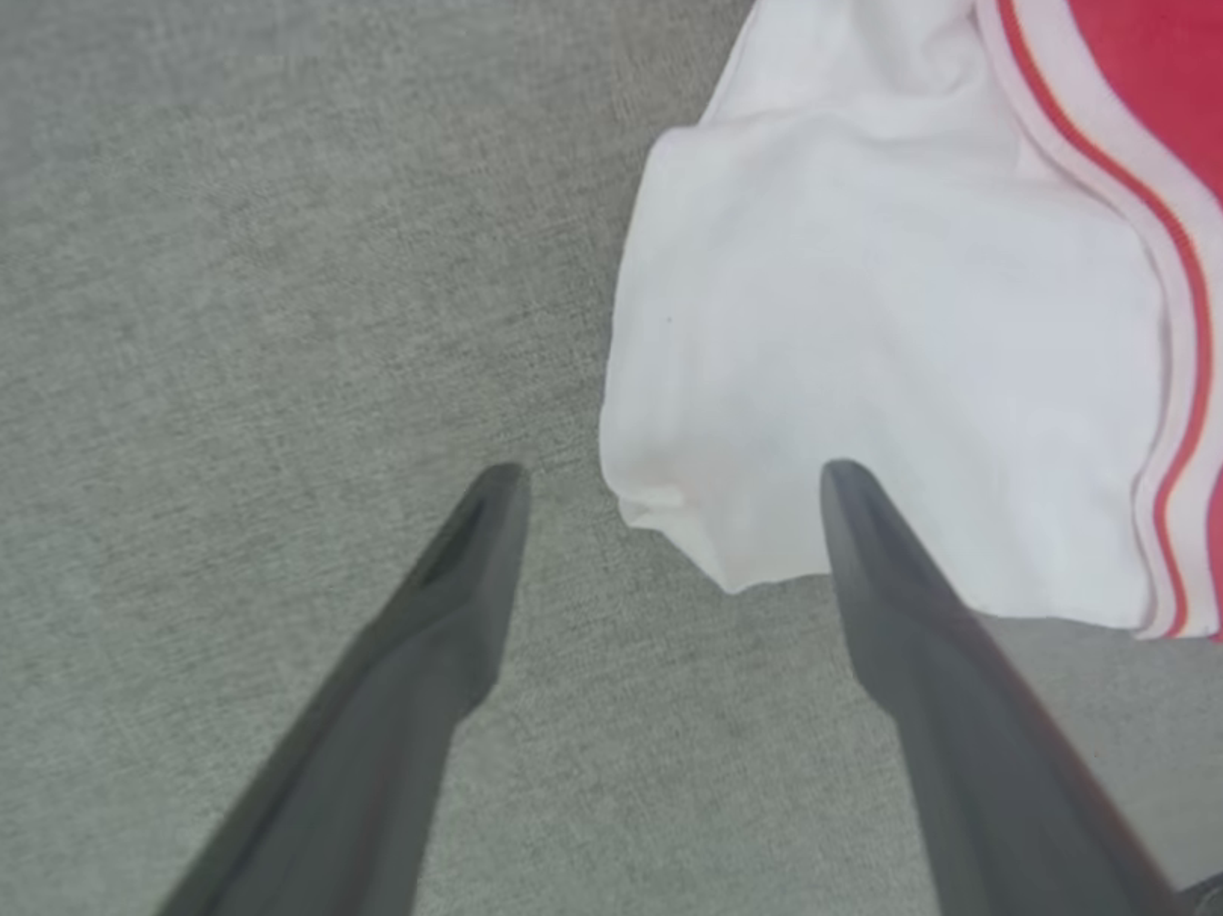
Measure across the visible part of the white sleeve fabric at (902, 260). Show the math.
True span ~ 10.8 cm
Edges: (628, 236), (1156, 284)
Span in the image = sqrt((1156 - 628)**2 + (284 - 236)**2) = 530 px
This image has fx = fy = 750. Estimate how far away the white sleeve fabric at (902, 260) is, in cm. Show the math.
Distance from the camera = focal length * true span / span in the image = 750 * 10.8 / 530 = 15.3 cm
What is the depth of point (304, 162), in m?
0.142
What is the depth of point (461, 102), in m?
0.142
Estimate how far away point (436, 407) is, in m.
0.149
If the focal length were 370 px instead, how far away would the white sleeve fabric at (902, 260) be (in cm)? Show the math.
Distance from the camera = focal length * true span / span in the image = 370 * 10.8 / 530 = 7.5 cm
